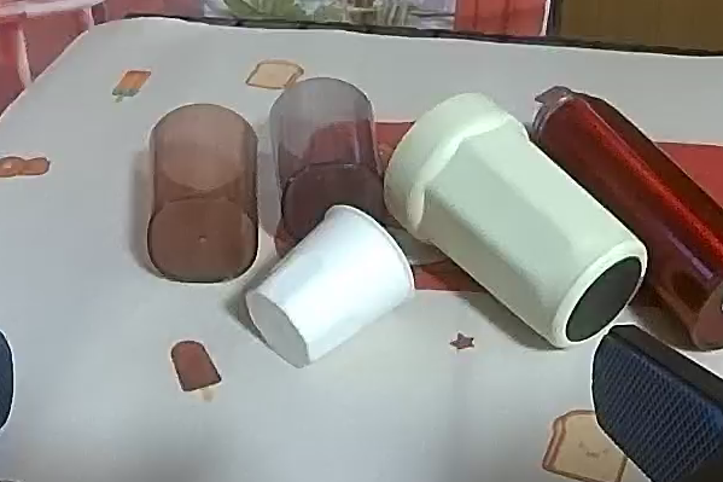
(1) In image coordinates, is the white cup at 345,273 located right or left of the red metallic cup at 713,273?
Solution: Left.
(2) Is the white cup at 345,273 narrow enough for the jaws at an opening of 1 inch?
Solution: No.
